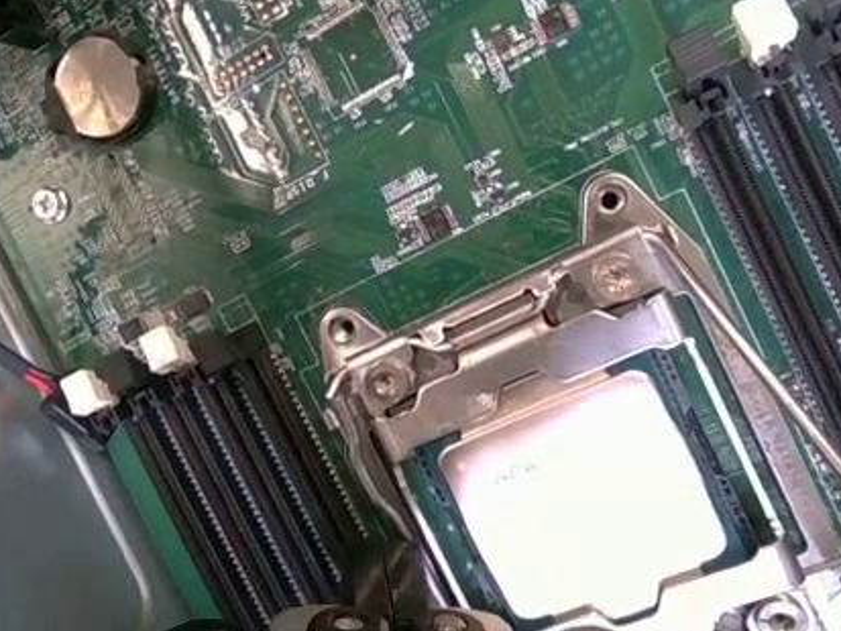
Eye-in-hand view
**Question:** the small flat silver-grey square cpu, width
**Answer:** 4.3 centimetres.

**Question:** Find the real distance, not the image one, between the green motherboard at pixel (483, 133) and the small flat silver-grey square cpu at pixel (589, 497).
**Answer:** 7.0 centimetres.

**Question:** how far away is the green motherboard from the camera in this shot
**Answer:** 14.8 centimetres.

